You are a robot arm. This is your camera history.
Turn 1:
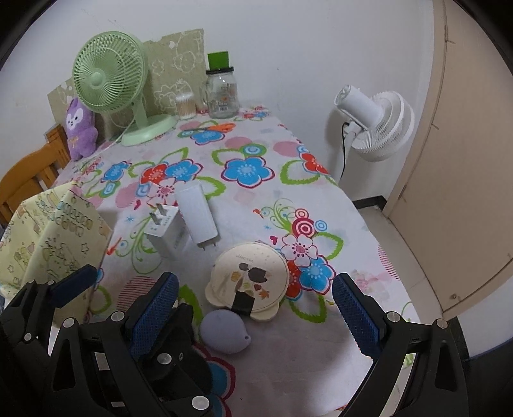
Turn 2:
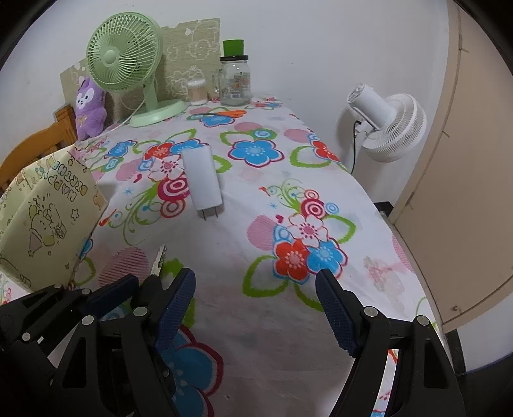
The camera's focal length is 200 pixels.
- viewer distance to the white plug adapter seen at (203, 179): 6.6 inches.
